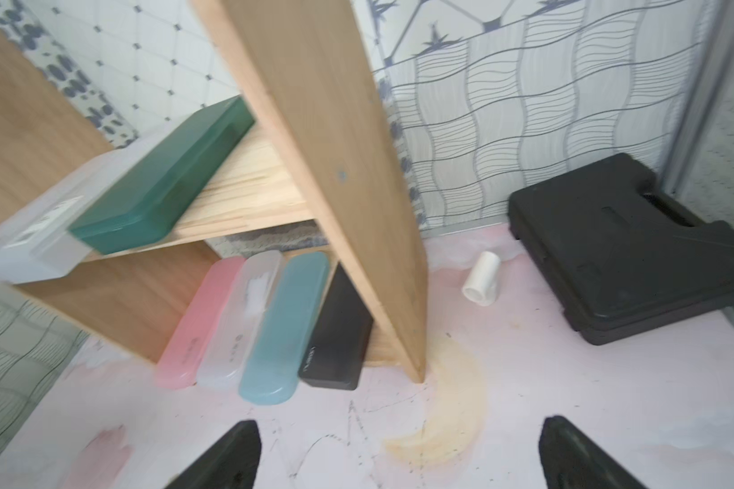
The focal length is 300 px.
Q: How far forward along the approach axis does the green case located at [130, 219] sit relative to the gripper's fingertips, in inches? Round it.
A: around 5 inches
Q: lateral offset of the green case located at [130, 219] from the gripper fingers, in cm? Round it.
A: 19 centimetres left
